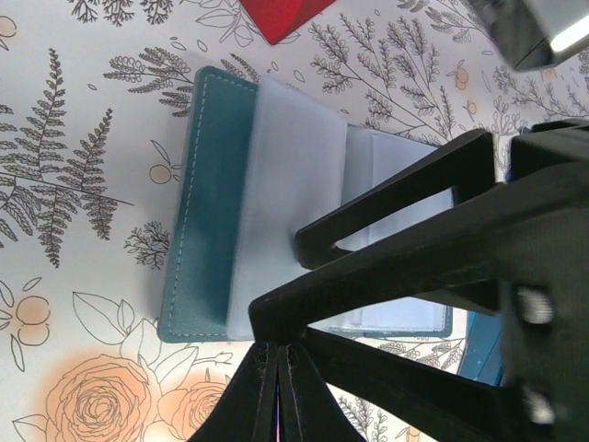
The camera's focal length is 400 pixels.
(1) how far away is the spot at (53, 117) from the camera in this shot
[inches] No need to be exact. Leave out the unit.
Solution: 5
(2) how far away is the spot at (403, 375) from the camera in this shot
[inches] No need to be exact. Leave out the unit.
Solution: 4
(3) how far away is the spot at (240, 122) from the camera in this shot
[inches] No need to be exact. Leave out the unit.
Solution: 6
(4) how far away is the spot at (300, 161) from the camera in this shot
[inches] No need to be exact. Leave out the unit.
Solution: 6
(5) how far away is the spot at (482, 379) from the camera in this shot
[inches] No need to be exact. Leave out the unit.
Solution: 9
(6) how far away is the spot at (106, 79) from the camera in this shot
[inches] No need to be exact. Leave out the unit.
Solution: 6
(7) Looking at this photo, what's the depth of the spot at (80, 132)? [inches] No need to be exact. Leave out the unit.
Solution: 6
